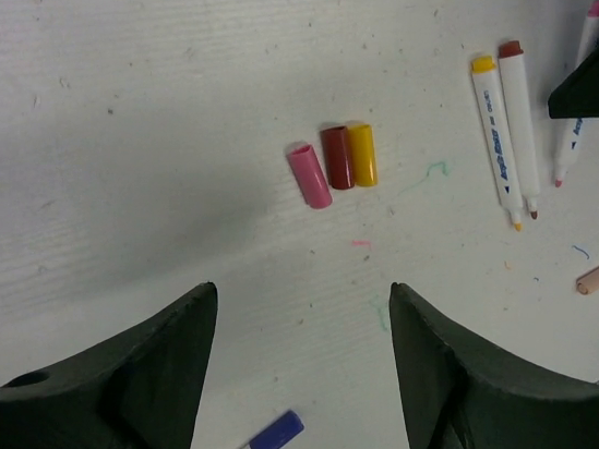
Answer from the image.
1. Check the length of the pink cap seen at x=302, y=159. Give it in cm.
about 3 centimetres
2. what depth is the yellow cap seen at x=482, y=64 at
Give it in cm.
about 23 centimetres
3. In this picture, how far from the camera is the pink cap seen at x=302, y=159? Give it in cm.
about 20 centimetres
